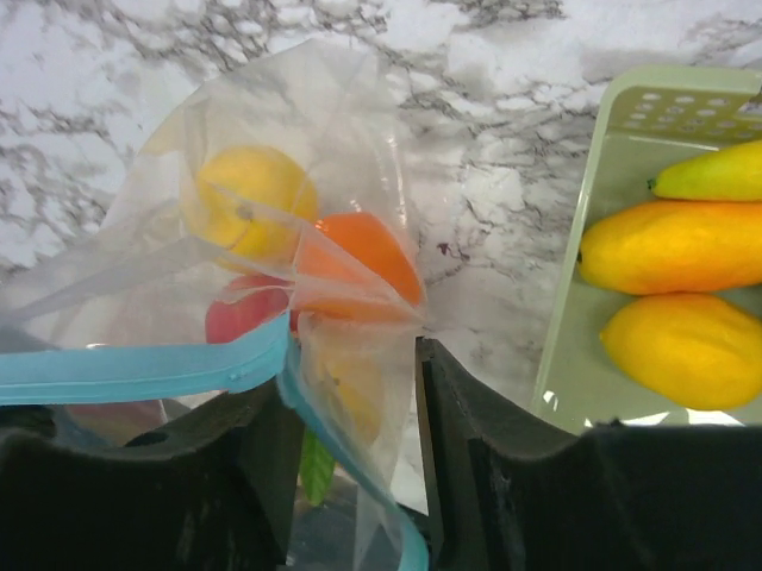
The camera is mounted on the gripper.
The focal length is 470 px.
So in this frame, is the basket @ (664, 115) off to the left or the right of the gripper?
A) left
B) right
B)
Choose right or left: where is the lemon @ (688, 345) relative to the gripper jaws in the photo?
A) right
B) left
A)
Which way does the lemon @ (688, 345) have to go in the picture to reach the basket @ (664, 115)? Up or down?
A) down
B) up
B)
